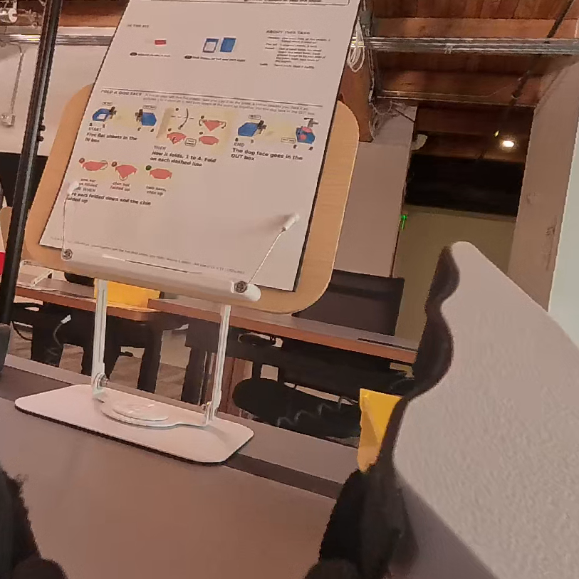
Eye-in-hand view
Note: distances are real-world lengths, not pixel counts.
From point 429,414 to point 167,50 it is 65.9 centimetres.
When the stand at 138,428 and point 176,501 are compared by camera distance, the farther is the stand at 138,428.
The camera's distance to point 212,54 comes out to 63.9 centimetres.
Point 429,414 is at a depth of 8.5 centimetres.
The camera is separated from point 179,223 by 57.8 centimetres.
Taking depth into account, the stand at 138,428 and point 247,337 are 141.9 centimetres apart.
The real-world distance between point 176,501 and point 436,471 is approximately 38.4 centimetres.
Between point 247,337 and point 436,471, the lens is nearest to point 436,471.
